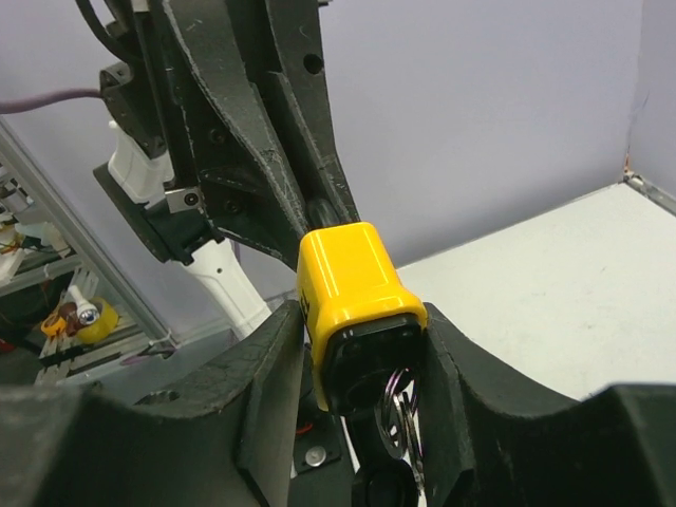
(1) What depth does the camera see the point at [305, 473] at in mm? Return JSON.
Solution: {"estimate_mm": 647}
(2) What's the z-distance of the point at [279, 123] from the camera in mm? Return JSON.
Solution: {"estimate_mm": 169}
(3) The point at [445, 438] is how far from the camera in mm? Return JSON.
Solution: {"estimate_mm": 82}
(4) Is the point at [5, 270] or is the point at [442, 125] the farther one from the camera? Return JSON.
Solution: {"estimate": "point at [5, 270]"}
